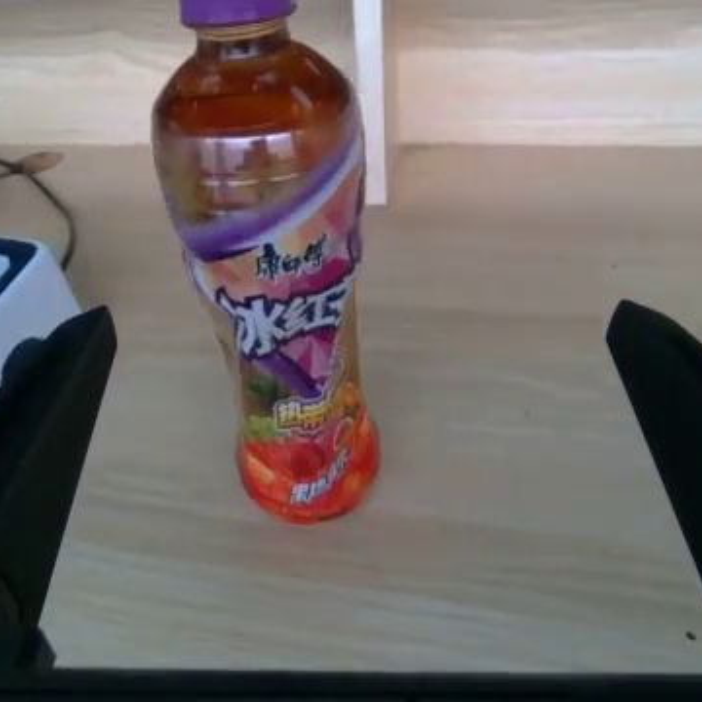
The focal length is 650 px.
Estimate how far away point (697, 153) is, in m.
0.479
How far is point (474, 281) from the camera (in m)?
0.402
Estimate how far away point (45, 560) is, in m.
0.088
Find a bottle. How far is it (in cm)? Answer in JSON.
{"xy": [258, 139], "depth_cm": 16.3}
